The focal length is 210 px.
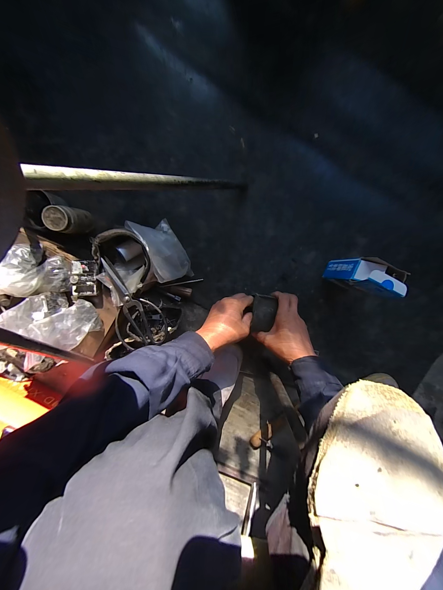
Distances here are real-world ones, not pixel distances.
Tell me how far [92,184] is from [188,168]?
34.0 centimetres

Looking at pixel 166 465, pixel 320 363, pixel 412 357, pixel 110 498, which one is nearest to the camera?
pixel 110 498

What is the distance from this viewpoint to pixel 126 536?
0.378 ft

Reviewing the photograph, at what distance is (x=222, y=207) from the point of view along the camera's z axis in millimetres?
485

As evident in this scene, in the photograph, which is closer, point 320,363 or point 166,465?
point 166,465

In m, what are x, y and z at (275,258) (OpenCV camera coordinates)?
(0.127, -0.087, 0.508)

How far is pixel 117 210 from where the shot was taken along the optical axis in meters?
0.484

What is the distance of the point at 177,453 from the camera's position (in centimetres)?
17.1

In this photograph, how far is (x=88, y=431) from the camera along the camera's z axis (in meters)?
0.204

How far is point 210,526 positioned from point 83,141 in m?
0.655

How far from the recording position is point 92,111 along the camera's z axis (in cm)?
45.2

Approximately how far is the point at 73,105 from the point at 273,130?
1.398ft

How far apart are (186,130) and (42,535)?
60.0cm

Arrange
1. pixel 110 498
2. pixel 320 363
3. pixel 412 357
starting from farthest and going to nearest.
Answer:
1. pixel 412 357
2. pixel 320 363
3. pixel 110 498

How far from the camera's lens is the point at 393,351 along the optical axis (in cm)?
53.4

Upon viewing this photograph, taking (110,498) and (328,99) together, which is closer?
(110,498)

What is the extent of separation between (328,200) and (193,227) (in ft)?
1.043

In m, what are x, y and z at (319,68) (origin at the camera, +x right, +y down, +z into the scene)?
(0.201, -0.465, 0.438)

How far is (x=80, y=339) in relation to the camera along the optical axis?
418 millimetres

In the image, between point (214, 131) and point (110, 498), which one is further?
point (214, 131)

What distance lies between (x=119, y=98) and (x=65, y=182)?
1.433 feet

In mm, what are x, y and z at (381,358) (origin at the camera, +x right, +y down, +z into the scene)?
(398, 159, 532)

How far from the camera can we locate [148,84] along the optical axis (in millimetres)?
446
